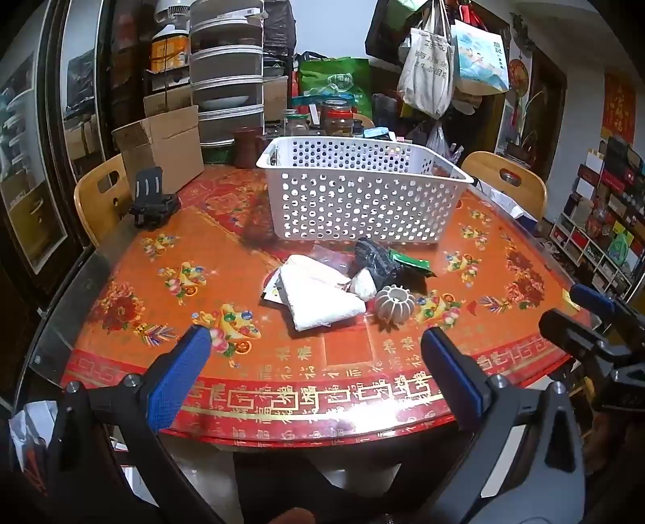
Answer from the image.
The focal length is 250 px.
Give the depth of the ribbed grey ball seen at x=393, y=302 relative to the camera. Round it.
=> Around 24 centimetres.
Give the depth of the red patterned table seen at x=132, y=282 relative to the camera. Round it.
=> Around 29 centimetres.
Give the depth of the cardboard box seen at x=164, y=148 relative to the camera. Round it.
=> Around 44 centimetres.
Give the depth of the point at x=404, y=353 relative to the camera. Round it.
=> Around 23 centimetres.
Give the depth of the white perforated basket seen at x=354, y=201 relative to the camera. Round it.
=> Around 31 centimetres.
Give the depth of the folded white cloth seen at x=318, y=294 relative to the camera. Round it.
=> Around 25 centimetres.
